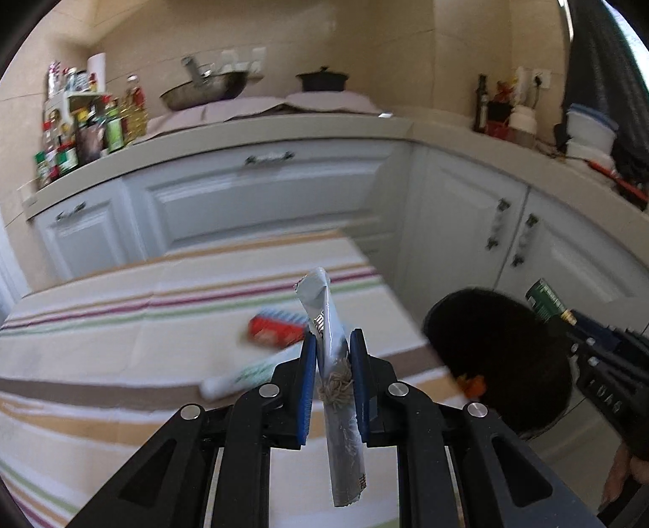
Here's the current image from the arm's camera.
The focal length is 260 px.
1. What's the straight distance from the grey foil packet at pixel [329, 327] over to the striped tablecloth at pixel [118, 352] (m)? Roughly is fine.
0.26m.
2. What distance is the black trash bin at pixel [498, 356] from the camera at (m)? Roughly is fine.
0.40m.
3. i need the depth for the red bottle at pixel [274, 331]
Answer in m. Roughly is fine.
0.22m.
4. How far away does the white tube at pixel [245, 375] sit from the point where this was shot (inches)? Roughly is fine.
7in.
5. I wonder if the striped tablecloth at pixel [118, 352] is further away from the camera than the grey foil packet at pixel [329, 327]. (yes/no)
Yes.
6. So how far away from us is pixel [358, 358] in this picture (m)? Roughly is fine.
0.09m.
